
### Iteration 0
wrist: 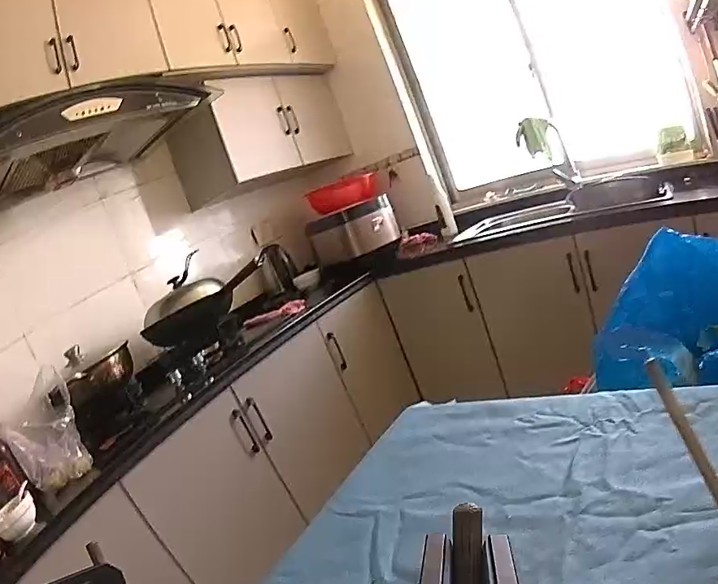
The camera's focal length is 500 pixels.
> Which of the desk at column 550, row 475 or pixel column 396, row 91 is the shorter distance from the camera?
the desk at column 550, row 475
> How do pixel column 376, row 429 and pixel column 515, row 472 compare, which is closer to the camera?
pixel column 515, row 472

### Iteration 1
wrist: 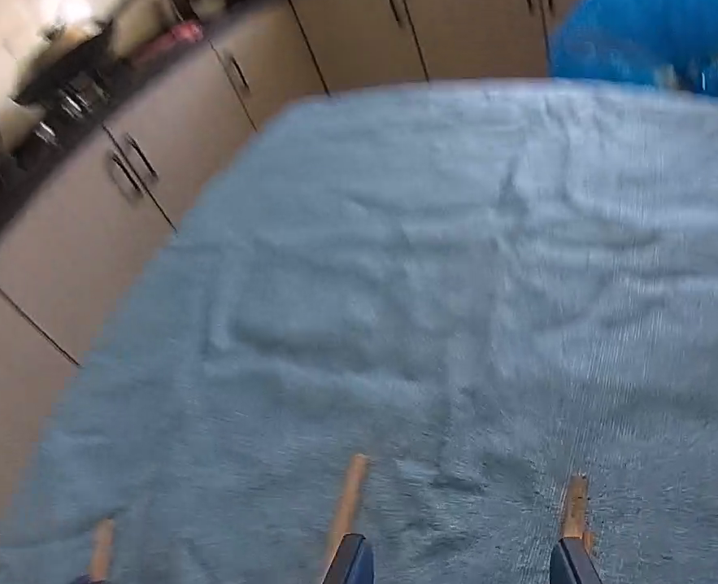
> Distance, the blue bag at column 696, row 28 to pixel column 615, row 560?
66 cm
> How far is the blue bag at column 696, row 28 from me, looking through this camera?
48 cm
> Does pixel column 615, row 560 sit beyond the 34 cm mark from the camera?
no
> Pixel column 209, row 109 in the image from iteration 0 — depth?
169 cm

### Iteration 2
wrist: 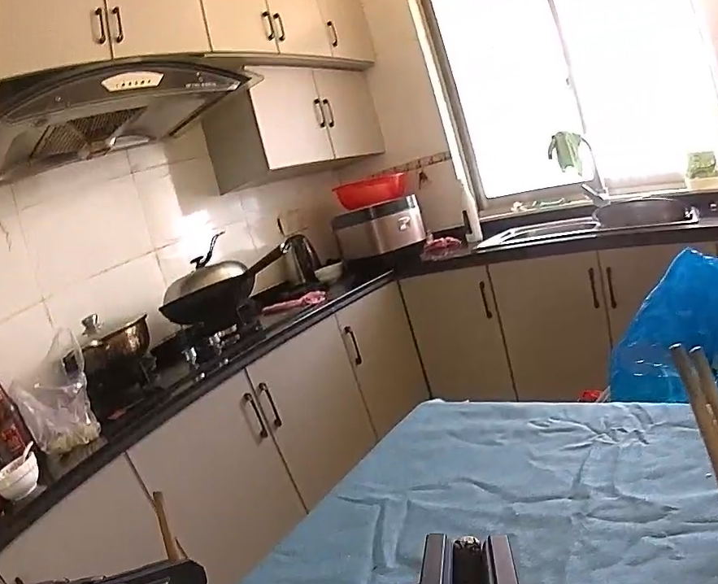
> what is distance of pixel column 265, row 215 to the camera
212 cm

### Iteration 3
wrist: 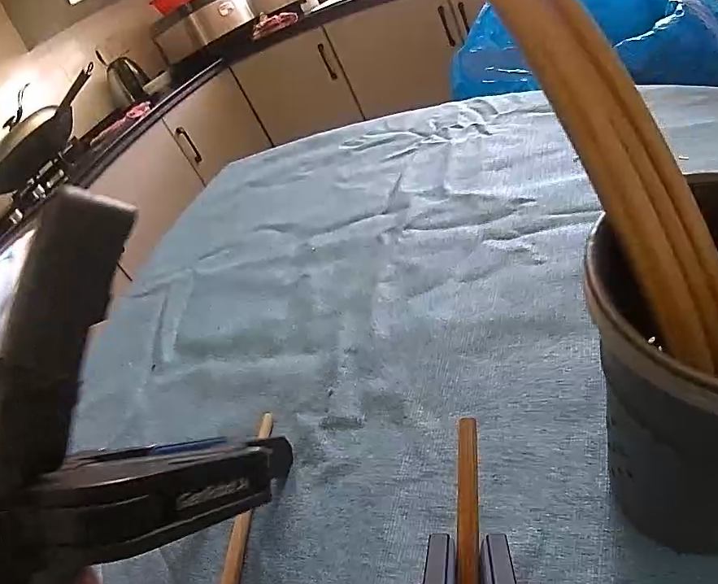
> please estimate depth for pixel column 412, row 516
18 cm
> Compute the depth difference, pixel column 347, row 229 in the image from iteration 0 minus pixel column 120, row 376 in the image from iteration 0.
57 cm

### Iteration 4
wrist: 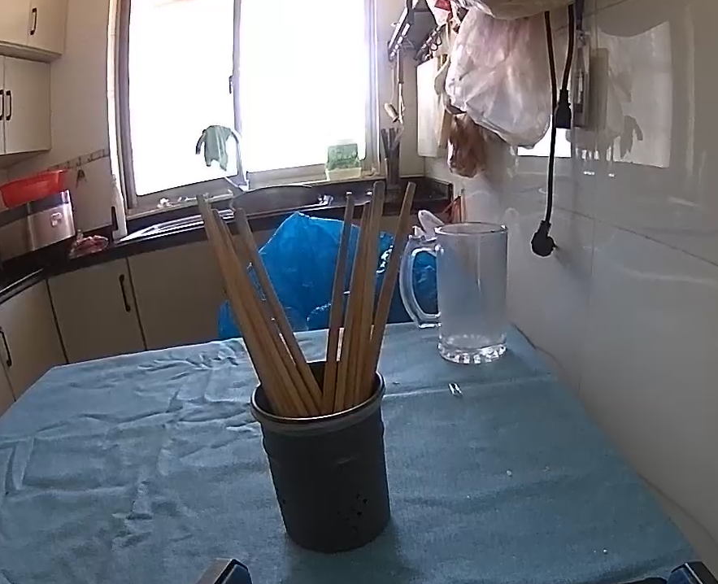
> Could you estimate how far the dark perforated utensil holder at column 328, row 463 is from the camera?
27 cm
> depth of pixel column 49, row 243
154 cm
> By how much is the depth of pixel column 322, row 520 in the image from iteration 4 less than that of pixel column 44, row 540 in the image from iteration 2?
47 cm
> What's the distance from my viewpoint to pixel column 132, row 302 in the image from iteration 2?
158 cm
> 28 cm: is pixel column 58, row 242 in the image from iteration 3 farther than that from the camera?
no
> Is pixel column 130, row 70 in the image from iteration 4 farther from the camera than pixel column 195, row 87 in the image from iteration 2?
yes
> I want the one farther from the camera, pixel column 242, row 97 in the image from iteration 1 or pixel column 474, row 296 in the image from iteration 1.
pixel column 242, row 97 in the image from iteration 1
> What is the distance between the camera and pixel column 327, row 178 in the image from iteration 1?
39 cm
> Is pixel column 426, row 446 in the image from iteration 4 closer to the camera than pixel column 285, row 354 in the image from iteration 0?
yes
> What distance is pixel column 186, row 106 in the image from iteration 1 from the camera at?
114 cm
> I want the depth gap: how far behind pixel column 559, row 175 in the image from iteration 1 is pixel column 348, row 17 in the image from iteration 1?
106 cm
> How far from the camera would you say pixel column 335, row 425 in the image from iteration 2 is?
148 cm
